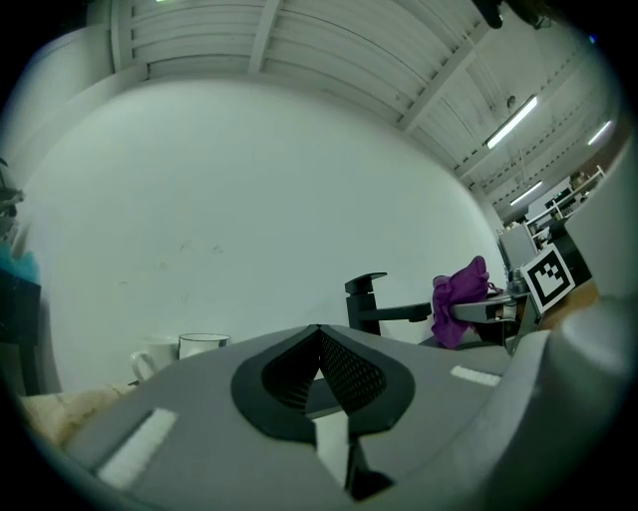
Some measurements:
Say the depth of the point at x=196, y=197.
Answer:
~284 mm
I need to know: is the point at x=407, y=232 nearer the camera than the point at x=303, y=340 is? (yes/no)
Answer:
no
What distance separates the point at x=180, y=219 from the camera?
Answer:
~254 mm
